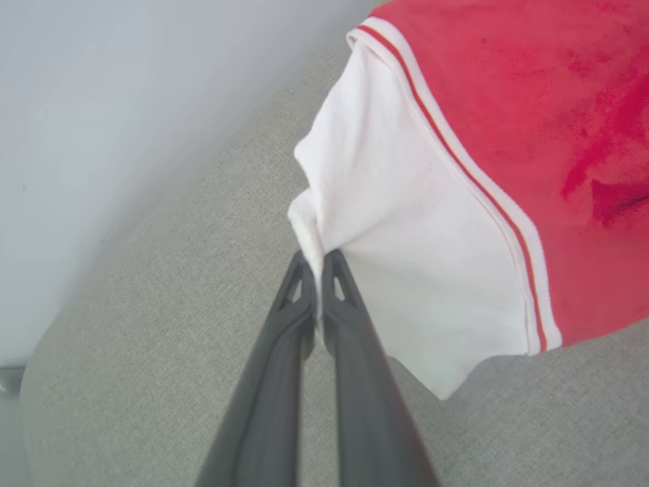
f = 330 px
3D dist pixel 78,318 to pixel 135,131:
0.24 m
pixel 94,191 depth from viewpoint:
0.45 m
line length pixel 193,322 to pixel 107,173:
0.28 m
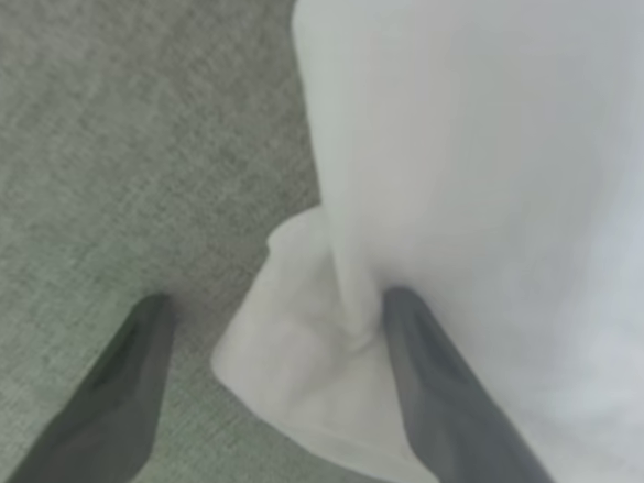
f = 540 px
3D dist pixel 161,197 to pixel 456,22:
0.05 m
pixel 224,165 depth from viewpoint:
0.08 m
line length pixel 224,165 to pixel 569,252:
0.06 m
